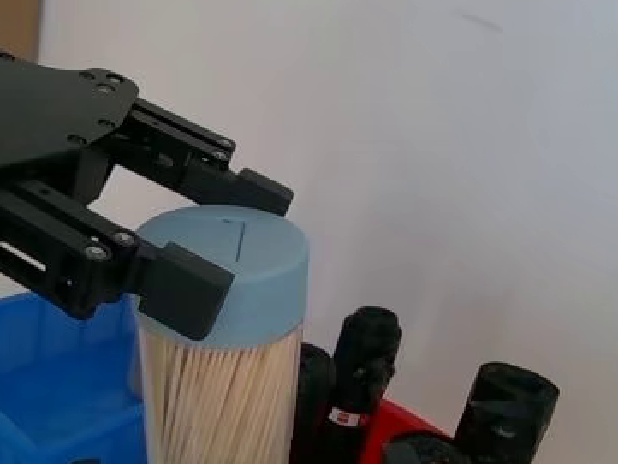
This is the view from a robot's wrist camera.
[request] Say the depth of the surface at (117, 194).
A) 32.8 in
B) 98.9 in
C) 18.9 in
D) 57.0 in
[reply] A)
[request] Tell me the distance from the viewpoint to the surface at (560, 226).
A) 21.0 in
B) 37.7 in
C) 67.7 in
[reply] A)
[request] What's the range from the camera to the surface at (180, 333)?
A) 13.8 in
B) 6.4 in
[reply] B)
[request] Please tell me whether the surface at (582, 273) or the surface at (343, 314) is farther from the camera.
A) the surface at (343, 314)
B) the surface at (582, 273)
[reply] A)
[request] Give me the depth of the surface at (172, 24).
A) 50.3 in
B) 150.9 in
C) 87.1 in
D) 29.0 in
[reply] D)
